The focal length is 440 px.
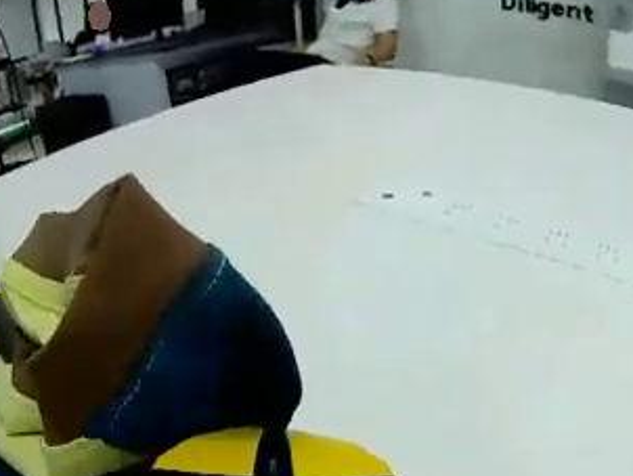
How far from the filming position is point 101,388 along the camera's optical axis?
3.39 inches

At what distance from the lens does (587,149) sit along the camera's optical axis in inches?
18.29

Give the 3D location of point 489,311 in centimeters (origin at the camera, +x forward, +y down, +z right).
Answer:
(23.9, 4.2, 10.0)

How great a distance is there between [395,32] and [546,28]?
0.914 meters

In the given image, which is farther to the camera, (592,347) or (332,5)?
(332,5)

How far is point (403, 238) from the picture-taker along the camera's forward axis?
0.313 m

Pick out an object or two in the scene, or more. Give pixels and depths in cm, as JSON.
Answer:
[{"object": "garment", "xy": [128, 330], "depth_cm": 8.7}, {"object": "white table", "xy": [579, 330], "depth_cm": 21.7}]

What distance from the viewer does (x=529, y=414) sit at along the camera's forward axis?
0.577ft

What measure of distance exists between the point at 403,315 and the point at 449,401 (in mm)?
64

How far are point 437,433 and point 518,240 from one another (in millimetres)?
180

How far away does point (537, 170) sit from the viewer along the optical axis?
0.413 m

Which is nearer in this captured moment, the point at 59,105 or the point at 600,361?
the point at 600,361

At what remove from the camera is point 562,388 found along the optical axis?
0.185m

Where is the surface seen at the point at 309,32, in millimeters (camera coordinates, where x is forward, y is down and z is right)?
(2365, -1183, -20)

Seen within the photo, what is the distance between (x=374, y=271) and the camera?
28.0 centimetres

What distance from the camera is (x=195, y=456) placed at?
86 millimetres

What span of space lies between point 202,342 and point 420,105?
2.027 ft

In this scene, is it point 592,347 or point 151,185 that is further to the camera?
point 151,185
